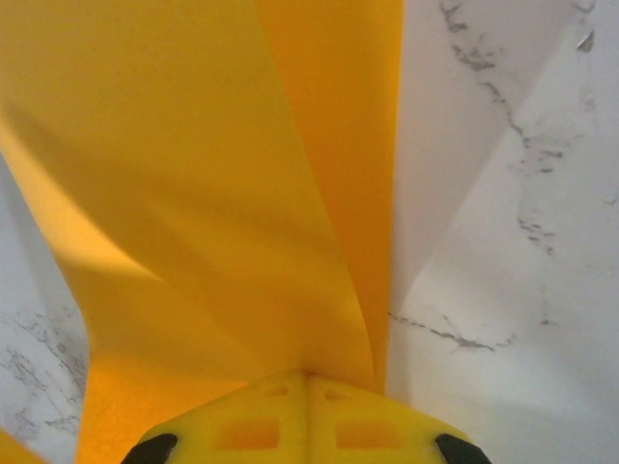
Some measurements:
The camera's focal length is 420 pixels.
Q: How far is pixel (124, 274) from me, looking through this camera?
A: 10.4 centimetres, roughly.
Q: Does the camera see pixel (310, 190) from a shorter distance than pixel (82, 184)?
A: yes
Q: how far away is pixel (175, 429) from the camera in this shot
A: Maybe 6.5 centimetres.
